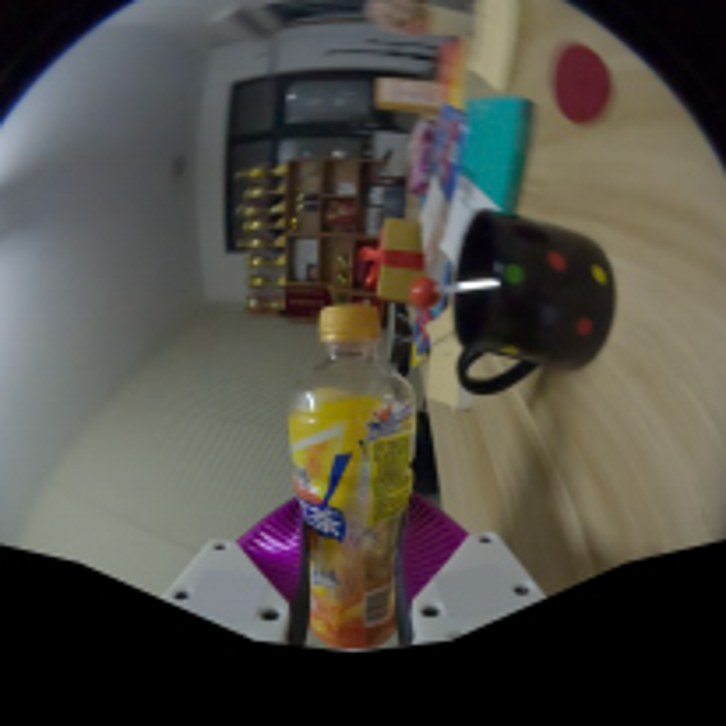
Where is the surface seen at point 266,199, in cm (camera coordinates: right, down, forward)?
(-98.3, -170.3, 275.2)

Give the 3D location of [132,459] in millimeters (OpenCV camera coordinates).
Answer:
(-1489, 617, 1497)

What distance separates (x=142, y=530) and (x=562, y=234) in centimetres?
187.5

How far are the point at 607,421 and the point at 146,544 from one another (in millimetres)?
1794

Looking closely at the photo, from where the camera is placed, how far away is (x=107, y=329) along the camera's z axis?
189.7 centimetres

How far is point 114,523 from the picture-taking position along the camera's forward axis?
108.3cm

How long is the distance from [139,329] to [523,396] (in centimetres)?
309.3

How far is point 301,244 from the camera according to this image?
3029 mm

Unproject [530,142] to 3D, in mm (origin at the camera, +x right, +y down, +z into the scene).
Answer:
(162, -213, 201)

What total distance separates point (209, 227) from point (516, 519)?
3.876 metres

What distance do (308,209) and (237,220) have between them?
0.902 m

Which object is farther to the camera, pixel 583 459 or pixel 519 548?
pixel 519 548

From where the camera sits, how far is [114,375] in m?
2.030

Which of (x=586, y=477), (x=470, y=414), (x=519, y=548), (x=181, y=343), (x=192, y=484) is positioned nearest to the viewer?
(x=586, y=477)

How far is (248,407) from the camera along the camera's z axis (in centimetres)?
210.1

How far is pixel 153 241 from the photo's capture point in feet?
7.578

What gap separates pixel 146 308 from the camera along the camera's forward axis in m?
2.401

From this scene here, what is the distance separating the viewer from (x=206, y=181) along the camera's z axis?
278.9 centimetres

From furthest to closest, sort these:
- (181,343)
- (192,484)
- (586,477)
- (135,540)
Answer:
(181,343), (192,484), (135,540), (586,477)

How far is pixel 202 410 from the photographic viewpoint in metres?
2.004

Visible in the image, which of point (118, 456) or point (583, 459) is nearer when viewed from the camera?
point (583, 459)

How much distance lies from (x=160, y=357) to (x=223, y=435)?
1.344 meters
